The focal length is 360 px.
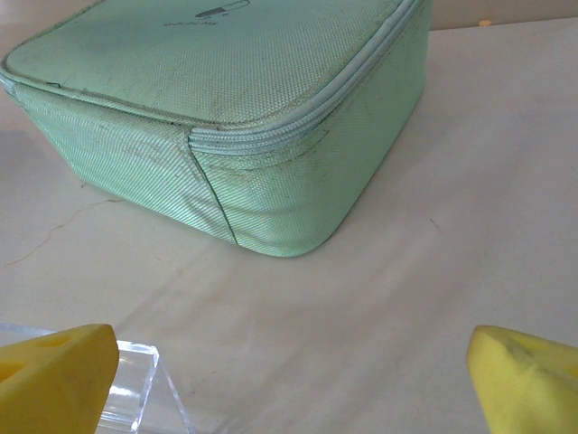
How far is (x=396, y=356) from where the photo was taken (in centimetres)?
16.0

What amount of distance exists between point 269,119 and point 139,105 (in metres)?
0.073

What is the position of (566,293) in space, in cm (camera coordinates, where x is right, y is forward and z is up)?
(13.2, 16.5, -3.6)

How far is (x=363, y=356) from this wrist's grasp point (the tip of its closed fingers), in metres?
0.082

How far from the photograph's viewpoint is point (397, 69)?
21.3 centimetres

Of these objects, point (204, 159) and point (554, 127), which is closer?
point (204, 159)

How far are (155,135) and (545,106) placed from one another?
0.861 feet

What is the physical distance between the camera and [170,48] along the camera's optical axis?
0.208 m

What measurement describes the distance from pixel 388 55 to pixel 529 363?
0.559ft

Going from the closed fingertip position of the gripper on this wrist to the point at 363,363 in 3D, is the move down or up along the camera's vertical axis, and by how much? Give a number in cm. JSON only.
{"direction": "down", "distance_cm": 3.3}

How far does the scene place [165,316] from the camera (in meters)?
0.194

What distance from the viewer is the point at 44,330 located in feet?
0.661

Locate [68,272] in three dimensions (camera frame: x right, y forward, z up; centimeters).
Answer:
(-14.1, 22.6, -3.6)

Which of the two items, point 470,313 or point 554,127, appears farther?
point 554,127

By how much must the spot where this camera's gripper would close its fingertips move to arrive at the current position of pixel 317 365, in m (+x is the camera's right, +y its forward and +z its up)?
(0.013, 0.069, -0.035)

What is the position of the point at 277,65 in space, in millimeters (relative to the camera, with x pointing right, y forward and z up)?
(-5, 171, 73)

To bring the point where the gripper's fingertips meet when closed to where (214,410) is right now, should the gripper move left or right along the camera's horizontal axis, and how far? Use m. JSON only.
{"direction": "left", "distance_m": 0.034}

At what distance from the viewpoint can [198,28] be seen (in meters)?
0.221

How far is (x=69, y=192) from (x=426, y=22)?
0.294 metres

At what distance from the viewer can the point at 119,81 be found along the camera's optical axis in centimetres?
19.1

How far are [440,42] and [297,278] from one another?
0.916 ft

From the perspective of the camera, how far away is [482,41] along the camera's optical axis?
1.052 ft

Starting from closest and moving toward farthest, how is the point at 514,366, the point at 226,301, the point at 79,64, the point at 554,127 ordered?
the point at 514,366
the point at 226,301
the point at 79,64
the point at 554,127

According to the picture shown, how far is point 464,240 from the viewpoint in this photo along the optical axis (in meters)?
0.193

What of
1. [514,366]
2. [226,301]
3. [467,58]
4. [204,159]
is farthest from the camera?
[467,58]

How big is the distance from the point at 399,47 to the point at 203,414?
219 millimetres
